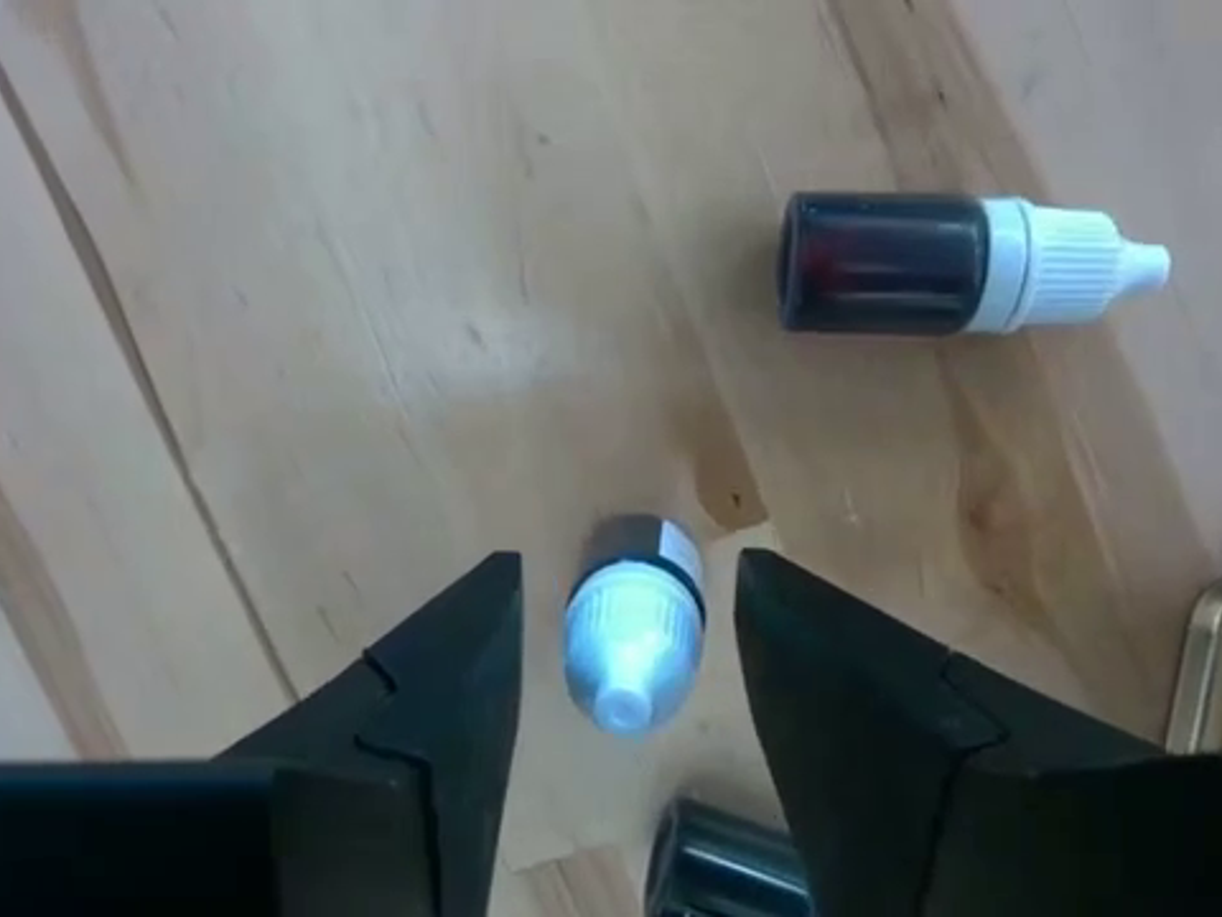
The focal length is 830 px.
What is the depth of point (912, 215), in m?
0.105
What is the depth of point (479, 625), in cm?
8.1
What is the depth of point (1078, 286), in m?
0.104
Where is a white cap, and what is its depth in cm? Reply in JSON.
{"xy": [1062, 263], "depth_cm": 10.3}
